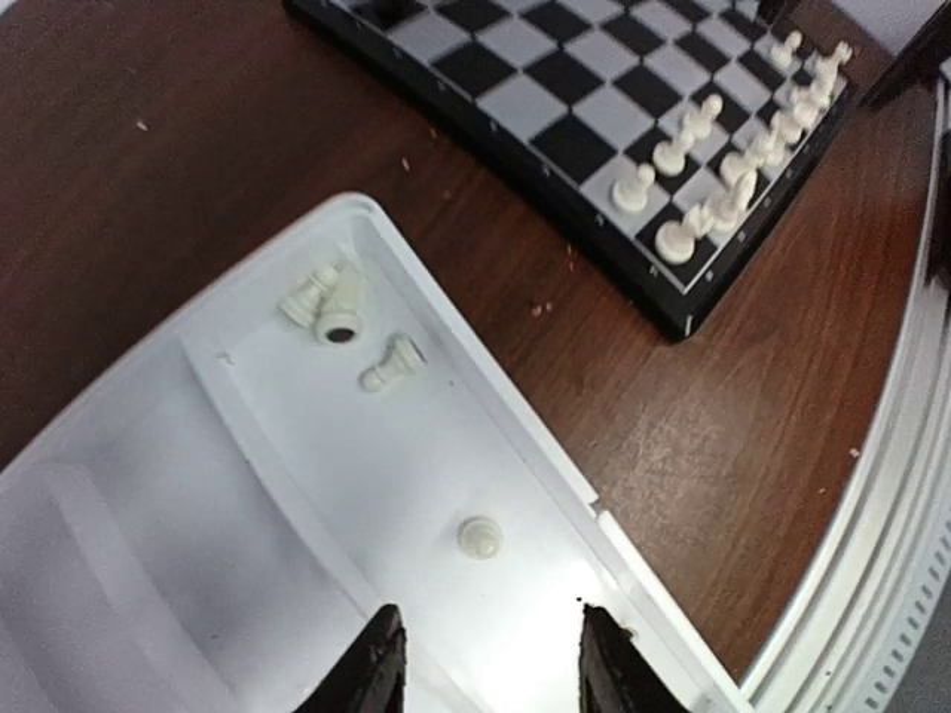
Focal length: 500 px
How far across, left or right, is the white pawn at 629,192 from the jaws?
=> Approximately 5.7 centimeters to the right.
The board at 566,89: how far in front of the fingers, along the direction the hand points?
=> 18.8 centimeters from the fingertips.
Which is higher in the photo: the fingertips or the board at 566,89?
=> The board at 566,89 is higher in the photo.
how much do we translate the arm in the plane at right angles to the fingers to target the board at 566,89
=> You'd go 3.5 centimeters to the right and 12.2 centimeters up.
